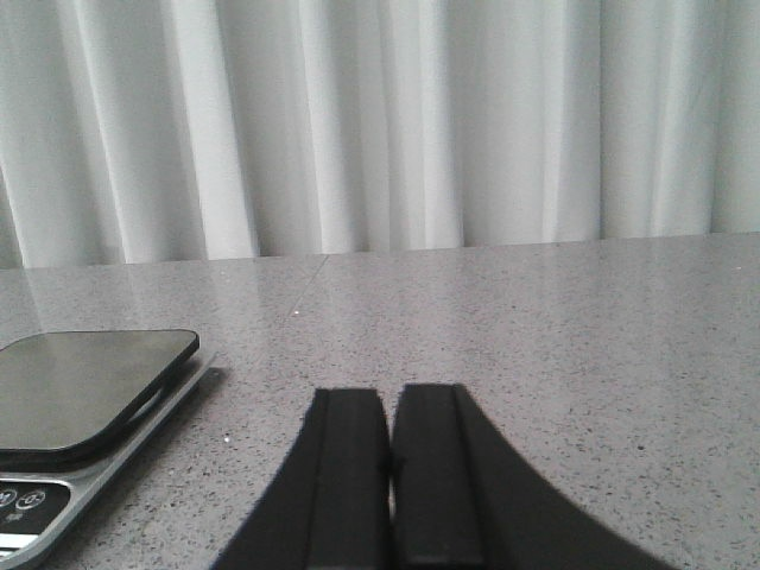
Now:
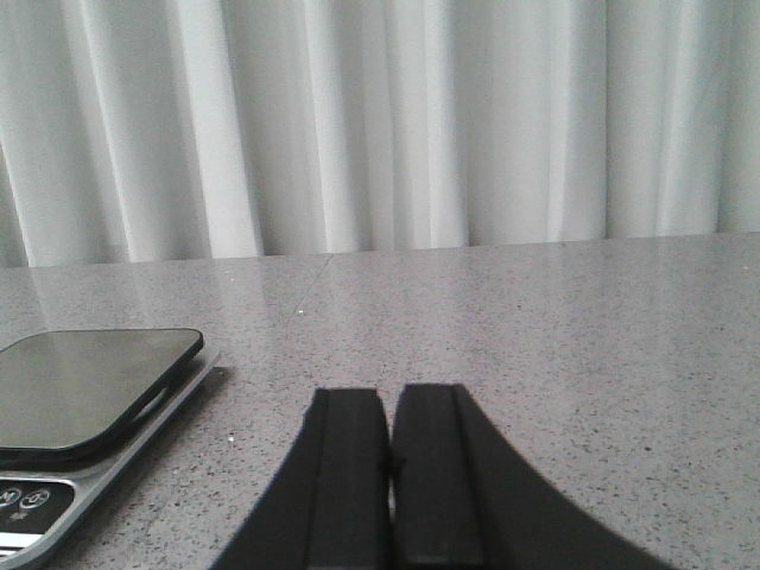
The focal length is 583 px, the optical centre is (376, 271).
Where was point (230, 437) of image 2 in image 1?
[226, 438]
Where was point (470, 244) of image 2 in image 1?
[466, 244]
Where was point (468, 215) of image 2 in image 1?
[463, 216]
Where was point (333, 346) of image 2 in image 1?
[328, 346]
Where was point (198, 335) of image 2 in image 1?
[194, 336]
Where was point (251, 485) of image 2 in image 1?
[246, 485]
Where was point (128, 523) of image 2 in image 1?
[124, 523]
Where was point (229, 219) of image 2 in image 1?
[225, 220]
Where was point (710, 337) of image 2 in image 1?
[703, 337]
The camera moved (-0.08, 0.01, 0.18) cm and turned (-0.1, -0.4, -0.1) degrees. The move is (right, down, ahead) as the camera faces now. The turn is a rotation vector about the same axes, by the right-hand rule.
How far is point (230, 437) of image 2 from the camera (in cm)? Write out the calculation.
Match in image 1: (226, 438)
Lens distortion: small
Corrected for the turn = (226, 438) rotated by (0.1, 0.4, 0.1) degrees = (230, 436)
Shift in y = 436 - 437 = -1 px, too small to triangulate
Depth by eye ≈ 34.2 cm
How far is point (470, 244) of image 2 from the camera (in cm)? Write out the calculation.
Match in image 1: (466, 244)
Lens distortion: small
Corrected for the turn = (466, 244) rotated by (0.1, 0.4, 0.1) degrees = (470, 243)
Shift in y = 243 - 244 = -1 px, too small to triangulate
Depth by eye ≈ 72.8 cm
